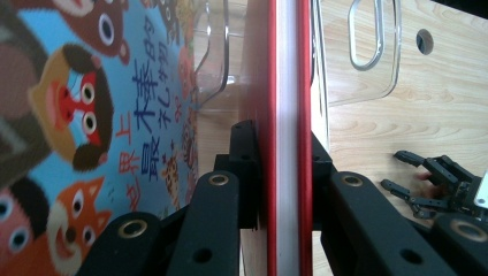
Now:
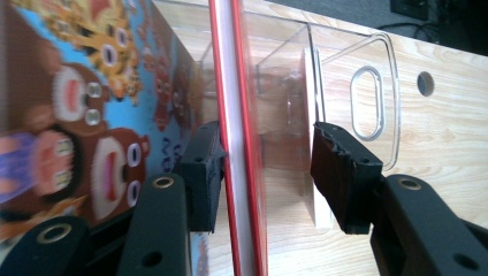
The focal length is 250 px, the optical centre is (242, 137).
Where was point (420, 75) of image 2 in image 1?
[419, 32]
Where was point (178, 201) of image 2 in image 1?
on the gripper
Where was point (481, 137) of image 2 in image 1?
[480, 100]
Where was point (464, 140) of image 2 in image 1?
[462, 102]
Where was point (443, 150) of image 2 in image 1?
[442, 110]
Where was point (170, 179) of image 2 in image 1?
on the gripper
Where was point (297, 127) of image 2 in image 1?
hidden
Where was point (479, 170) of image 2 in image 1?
[477, 134]
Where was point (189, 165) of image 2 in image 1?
on the gripper
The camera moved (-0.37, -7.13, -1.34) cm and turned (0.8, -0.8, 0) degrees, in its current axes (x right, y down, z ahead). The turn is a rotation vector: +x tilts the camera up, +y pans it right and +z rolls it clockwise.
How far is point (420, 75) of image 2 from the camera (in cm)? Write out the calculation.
Match in image 1: (419, 32)
Lens distortion: small
With the camera's turn undone = (419, 32) rotated by (-0.8, 0.8, 0) degrees = (423, 35)
Shift in y = 35 - 75 = -40 px
Pixels from centre = 35 - 137 = -102 px
Depth = (focal length * move down - pixels from centre * move ahead) / shift = (250 * (-7.13) - (-102) * (-1.34)) / (-40) = (-1782.5 - 136.68) / (-40) = -1919.18 / (-40) = 48.0 cm
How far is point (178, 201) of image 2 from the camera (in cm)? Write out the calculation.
Match in image 1: it moves with the camera, so can't triangulate
Depth by eye ≈ 6.3 cm
